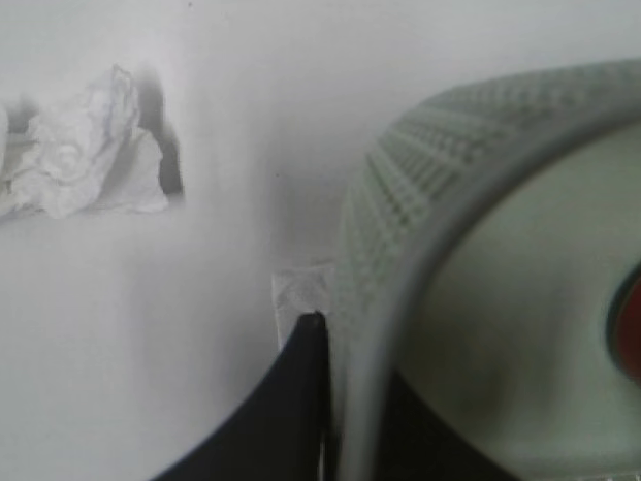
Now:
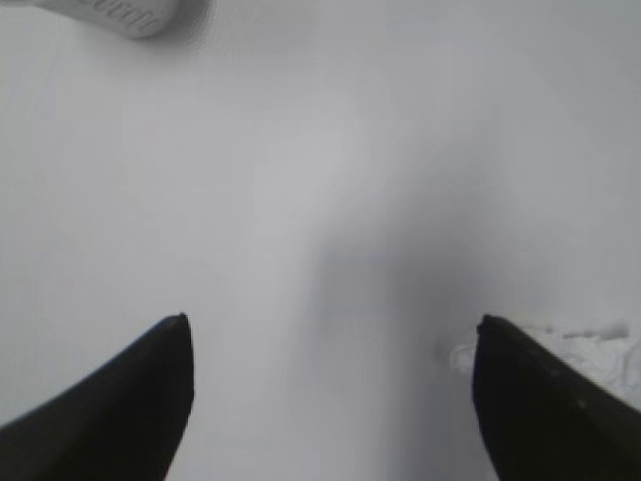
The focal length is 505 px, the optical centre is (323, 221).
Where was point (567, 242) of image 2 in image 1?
out of view
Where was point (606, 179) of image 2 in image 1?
out of view
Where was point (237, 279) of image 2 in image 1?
out of view
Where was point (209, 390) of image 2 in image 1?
out of view
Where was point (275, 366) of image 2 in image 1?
out of view
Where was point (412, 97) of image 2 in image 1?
out of view
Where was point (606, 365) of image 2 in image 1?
[94, 138]
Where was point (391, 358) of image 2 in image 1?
out of view
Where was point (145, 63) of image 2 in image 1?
out of view
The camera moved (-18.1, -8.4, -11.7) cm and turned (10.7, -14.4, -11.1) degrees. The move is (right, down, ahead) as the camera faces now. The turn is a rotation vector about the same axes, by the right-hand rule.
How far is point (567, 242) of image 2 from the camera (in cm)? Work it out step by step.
Same point in image 1: out of view, so can't triangulate
Depth by eye: about 30.2 cm
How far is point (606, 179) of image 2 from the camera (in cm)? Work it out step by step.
Same point in image 1: out of view, so can't triangulate
Depth by eye: about 29.7 cm
